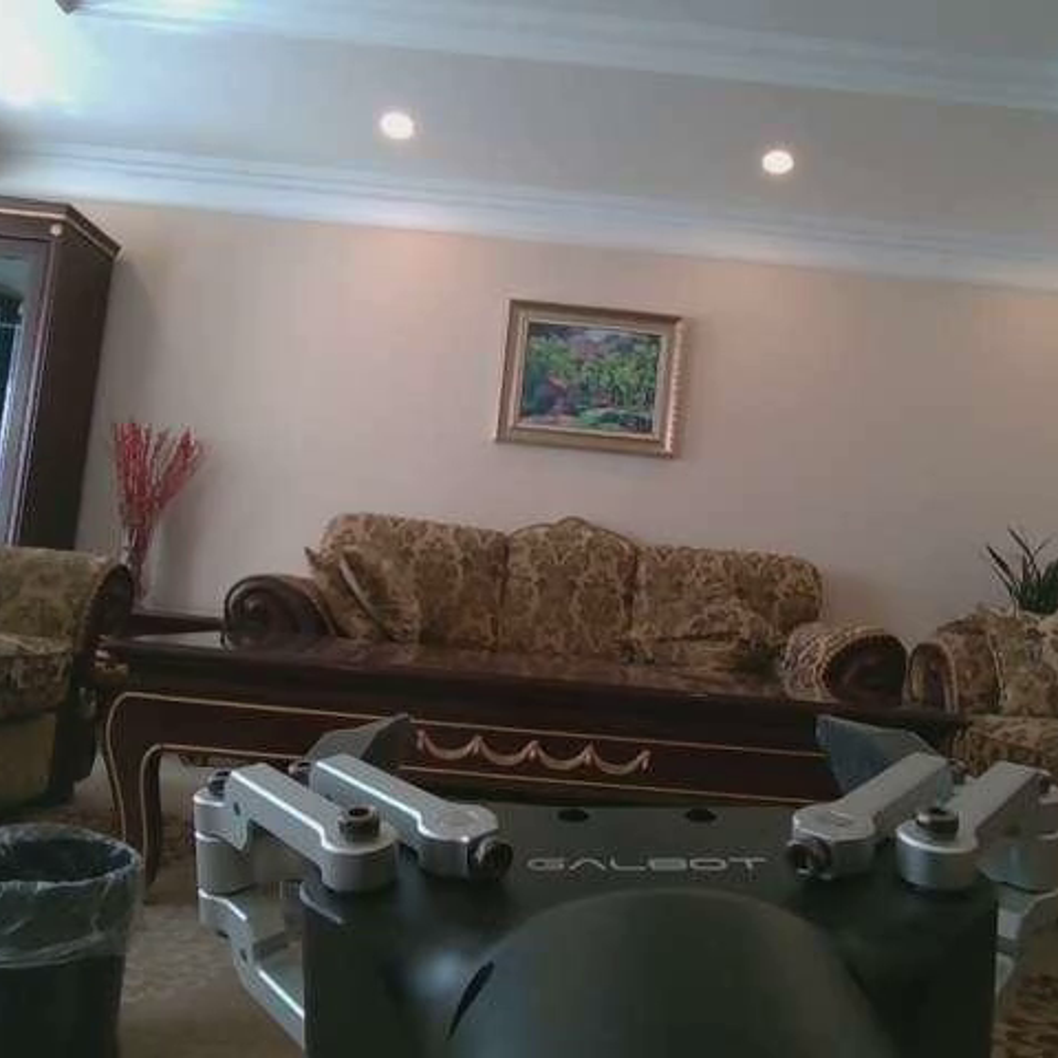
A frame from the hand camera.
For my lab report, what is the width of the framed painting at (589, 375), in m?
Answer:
It measures about 0.765 metres.
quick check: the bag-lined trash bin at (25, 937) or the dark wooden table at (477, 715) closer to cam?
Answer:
The bag-lined trash bin, it seems.
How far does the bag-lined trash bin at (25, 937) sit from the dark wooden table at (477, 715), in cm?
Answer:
Close to 80.2 centimetres.
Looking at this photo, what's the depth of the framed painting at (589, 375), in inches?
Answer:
Depth: 148.0 inches.
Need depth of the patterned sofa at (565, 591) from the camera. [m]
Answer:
That's 3.379 metres.
